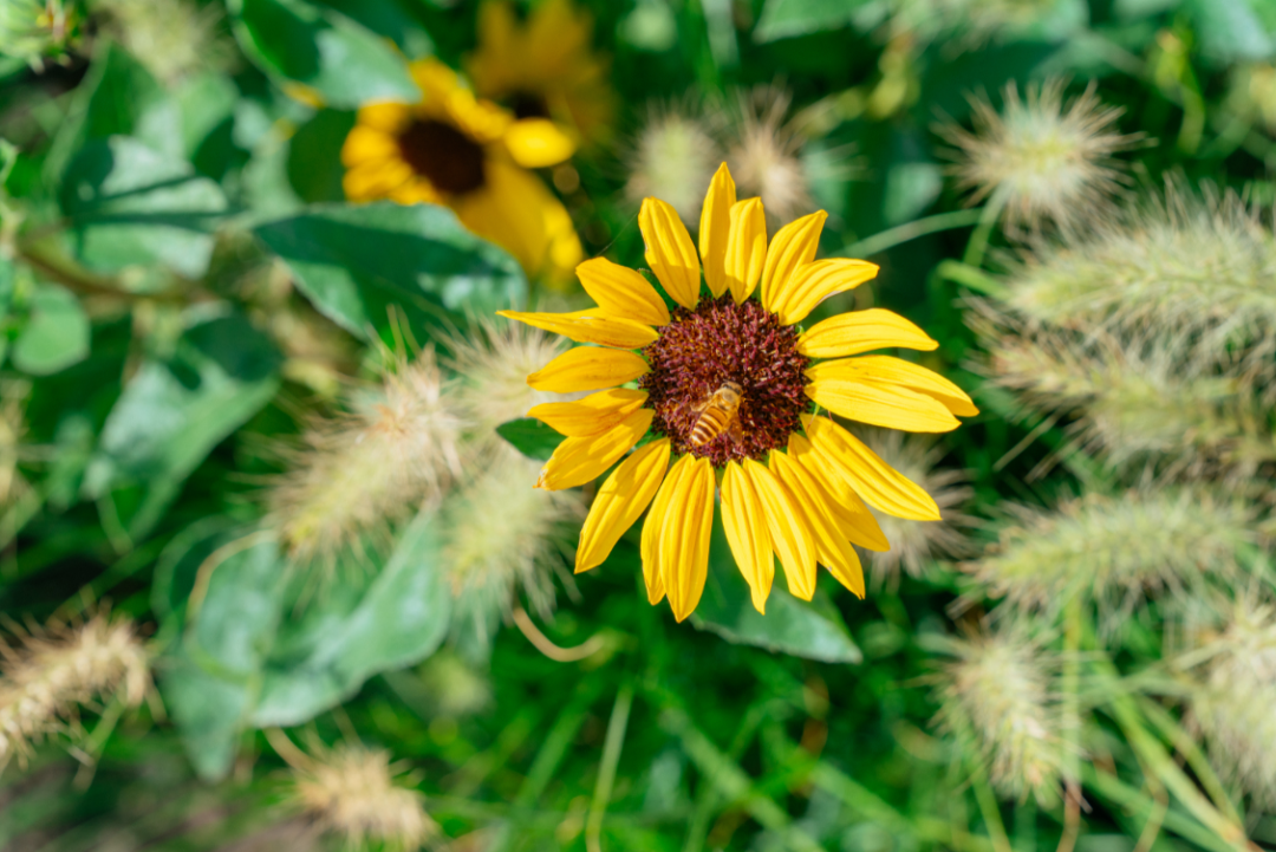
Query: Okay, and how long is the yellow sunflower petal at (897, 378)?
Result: 2.9 cm
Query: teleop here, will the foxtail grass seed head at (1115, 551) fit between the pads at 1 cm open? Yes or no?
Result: No
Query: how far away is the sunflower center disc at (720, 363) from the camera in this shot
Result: 17.8 cm
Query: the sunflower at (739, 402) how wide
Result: 7.0 cm
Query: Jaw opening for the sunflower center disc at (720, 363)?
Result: 2.9 cm
